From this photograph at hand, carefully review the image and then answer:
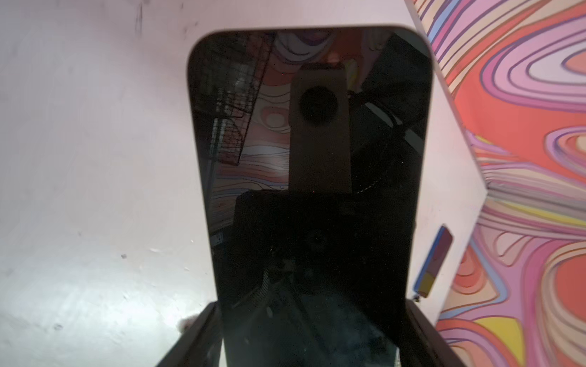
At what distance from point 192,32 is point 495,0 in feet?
1.140

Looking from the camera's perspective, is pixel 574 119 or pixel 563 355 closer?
pixel 574 119

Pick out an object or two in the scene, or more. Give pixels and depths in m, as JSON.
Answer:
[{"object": "white table", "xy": [74, 157], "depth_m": 0.148}]

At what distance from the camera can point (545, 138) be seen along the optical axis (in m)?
0.426

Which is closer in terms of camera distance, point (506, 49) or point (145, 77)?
point (145, 77)

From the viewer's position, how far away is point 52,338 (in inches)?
6.41

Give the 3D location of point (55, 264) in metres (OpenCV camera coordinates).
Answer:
(-0.148, 0.047, 0.155)

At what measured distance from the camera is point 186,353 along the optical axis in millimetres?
69

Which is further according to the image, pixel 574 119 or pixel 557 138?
pixel 557 138

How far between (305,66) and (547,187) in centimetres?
78.9

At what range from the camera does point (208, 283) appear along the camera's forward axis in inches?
8.60

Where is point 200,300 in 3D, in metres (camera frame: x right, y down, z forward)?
(-0.082, 0.098, 0.218)

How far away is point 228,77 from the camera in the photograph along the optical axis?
7.3 cm

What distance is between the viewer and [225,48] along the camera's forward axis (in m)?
0.070

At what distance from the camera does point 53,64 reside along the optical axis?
0.135m

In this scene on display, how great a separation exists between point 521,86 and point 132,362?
1.917ft

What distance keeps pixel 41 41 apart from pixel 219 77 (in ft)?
0.428

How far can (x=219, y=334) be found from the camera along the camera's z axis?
0.090 metres
